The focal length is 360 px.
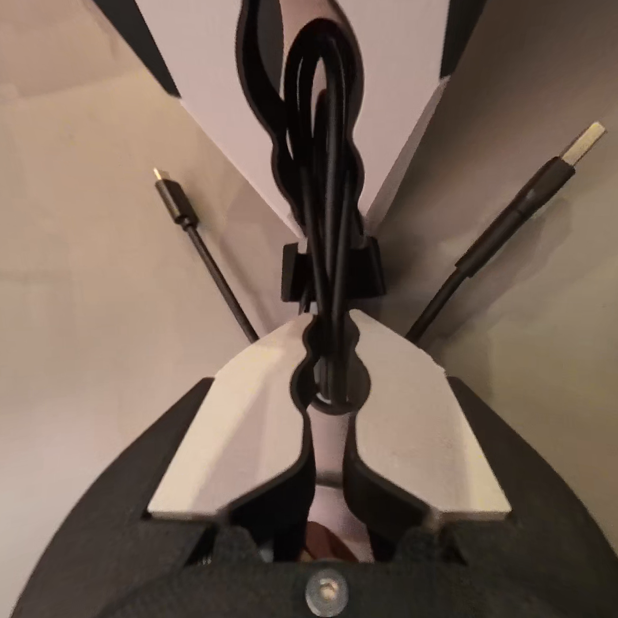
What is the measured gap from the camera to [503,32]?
138 millimetres

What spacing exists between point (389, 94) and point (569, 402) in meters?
0.116

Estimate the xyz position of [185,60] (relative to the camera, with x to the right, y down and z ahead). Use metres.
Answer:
(-0.029, -0.058, 0.095)

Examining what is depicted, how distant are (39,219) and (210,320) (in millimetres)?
127

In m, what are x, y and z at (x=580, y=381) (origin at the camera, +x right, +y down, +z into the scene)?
(0.097, 0.027, 0.118)

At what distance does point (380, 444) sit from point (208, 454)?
1.40 inches

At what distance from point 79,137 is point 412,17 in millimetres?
197

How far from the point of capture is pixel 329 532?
146 mm

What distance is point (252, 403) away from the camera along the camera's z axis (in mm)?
85

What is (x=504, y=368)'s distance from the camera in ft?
0.418

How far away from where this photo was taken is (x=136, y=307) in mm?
191

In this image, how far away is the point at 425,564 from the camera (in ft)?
0.153

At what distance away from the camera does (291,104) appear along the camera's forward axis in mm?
125

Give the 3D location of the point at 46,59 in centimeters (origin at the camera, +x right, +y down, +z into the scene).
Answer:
(-14.3, -13.4, 22.4)

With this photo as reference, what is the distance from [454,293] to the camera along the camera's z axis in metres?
0.136

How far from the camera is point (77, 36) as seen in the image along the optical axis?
0.216m
